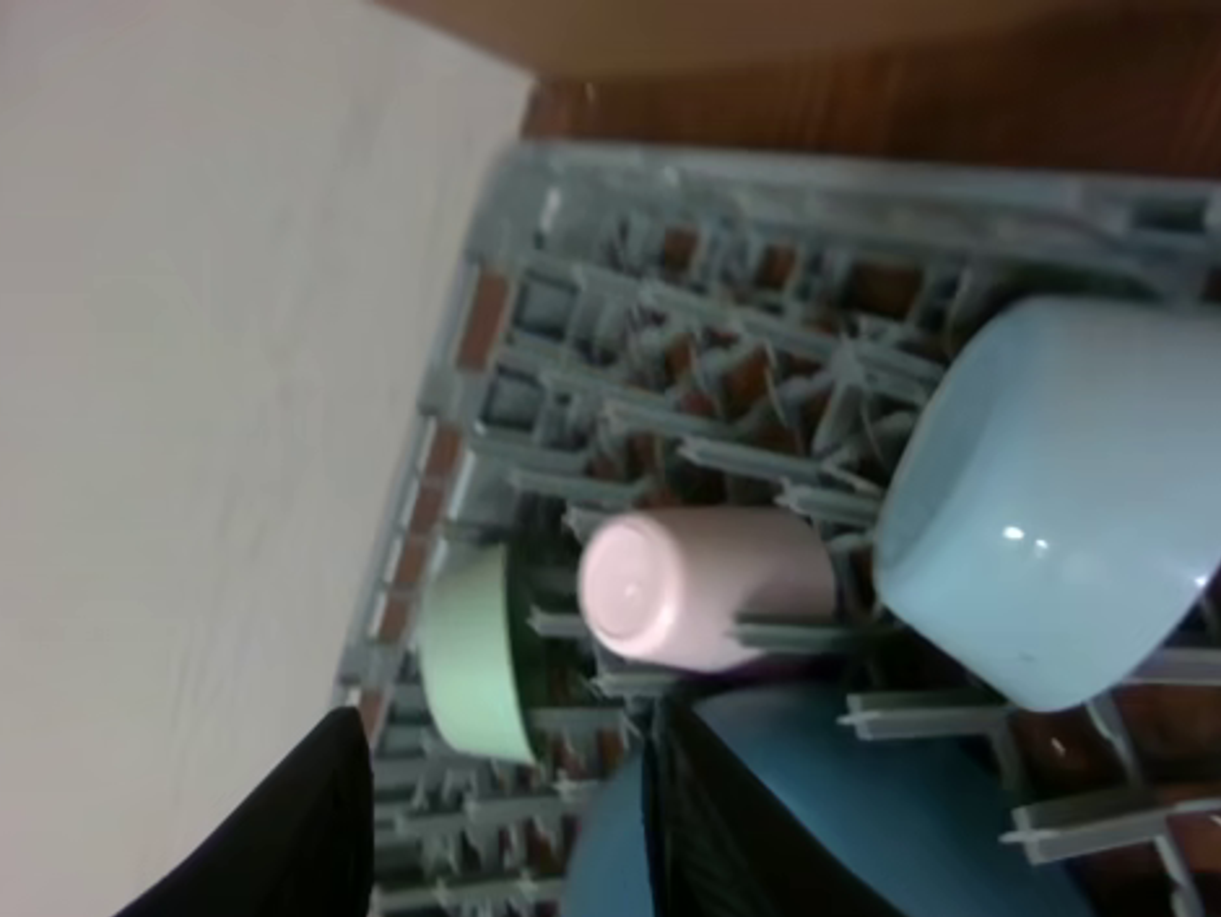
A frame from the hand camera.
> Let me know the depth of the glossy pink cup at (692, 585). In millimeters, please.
312 millimeters
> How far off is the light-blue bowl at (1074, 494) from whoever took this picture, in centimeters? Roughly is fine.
21 centimeters
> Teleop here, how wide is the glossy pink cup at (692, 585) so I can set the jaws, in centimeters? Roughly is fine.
6 centimeters
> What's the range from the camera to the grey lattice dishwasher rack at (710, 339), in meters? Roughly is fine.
0.43 meters
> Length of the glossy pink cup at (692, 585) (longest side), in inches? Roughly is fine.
4 inches
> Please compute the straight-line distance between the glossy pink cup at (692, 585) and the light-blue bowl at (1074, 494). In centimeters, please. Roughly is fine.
13 centimeters
